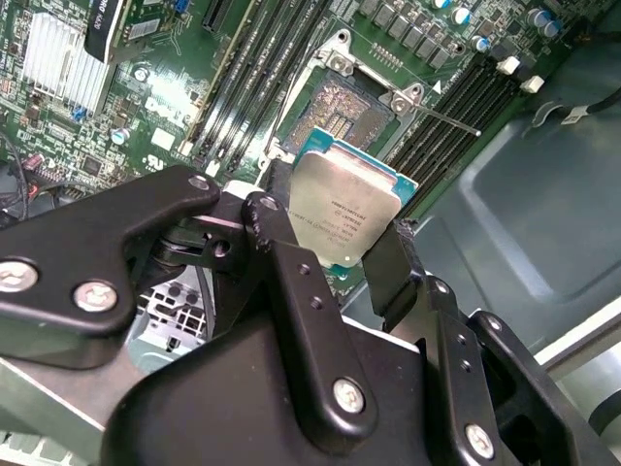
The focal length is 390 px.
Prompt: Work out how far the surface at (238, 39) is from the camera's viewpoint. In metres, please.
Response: 0.222 m, roughly.

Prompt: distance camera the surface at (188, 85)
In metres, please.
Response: I'd estimate 0.239 m.

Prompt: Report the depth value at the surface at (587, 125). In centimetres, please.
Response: Roughly 19.7 cm.

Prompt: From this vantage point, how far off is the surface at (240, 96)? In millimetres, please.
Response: 240 mm, roughly.

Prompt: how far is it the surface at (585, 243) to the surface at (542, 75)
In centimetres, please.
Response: Roughly 12.2 cm.

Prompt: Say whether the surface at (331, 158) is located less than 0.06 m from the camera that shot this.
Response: no

